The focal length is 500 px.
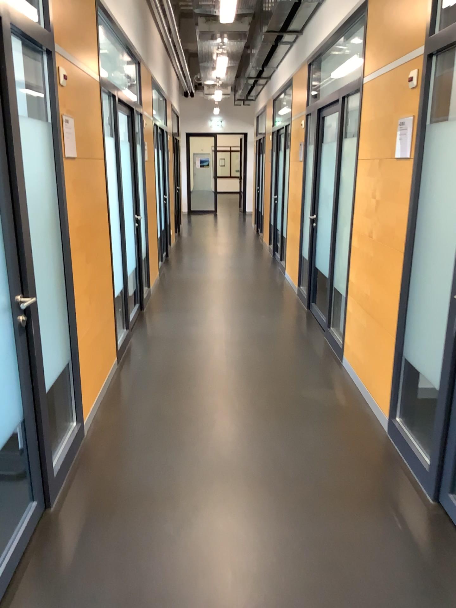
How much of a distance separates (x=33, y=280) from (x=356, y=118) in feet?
8.45

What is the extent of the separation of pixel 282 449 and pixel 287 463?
137 millimetres

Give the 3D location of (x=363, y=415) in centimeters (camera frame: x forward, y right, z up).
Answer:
(321, 87, -76)

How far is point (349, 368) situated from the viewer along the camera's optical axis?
384 centimetres

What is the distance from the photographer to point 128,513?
2307mm

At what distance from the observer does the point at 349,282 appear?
3.69m

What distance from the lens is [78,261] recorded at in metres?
3.02

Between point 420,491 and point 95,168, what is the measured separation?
263 cm

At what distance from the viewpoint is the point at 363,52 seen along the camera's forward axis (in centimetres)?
320

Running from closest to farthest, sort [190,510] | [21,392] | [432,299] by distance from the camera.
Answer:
[21,392]
[190,510]
[432,299]

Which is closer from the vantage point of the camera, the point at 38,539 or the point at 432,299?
the point at 38,539

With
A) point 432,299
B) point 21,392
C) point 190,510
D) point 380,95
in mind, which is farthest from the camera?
point 380,95

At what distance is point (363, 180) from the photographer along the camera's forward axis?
128 inches

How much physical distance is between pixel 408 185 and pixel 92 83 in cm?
201

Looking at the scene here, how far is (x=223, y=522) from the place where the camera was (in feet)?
7.36

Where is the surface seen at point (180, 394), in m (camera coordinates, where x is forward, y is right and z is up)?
(3.50, -0.32, -0.68)

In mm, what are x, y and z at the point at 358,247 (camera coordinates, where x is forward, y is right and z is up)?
(3400, 891, 341)

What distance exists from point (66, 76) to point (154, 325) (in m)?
2.68

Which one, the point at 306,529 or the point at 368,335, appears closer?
the point at 306,529

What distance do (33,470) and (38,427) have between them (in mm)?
226

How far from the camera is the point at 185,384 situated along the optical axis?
12.0ft

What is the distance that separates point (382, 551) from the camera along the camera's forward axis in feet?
6.85

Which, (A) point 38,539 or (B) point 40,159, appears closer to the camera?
(A) point 38,539
